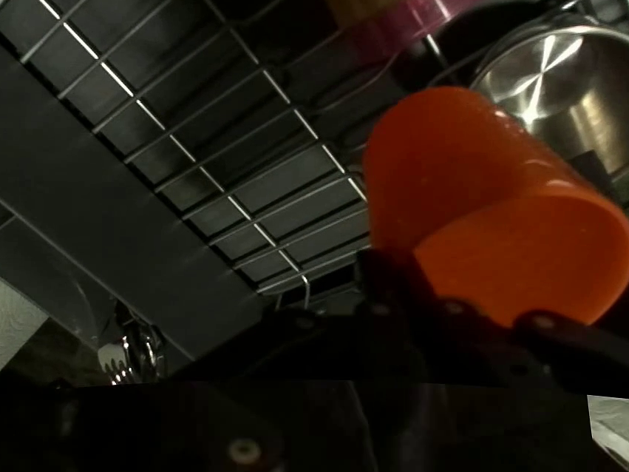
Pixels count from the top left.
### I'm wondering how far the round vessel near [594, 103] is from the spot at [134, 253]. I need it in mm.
278

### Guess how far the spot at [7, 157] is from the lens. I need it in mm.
297

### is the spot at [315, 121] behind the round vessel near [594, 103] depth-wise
yep

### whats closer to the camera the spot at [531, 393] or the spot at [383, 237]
spot at [531, 393]

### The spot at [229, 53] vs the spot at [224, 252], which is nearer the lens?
spot at [229, 53]

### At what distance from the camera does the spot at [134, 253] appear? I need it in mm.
353

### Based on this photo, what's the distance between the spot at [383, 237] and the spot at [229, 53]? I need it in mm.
208

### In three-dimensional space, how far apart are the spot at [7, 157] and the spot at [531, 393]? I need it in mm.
301

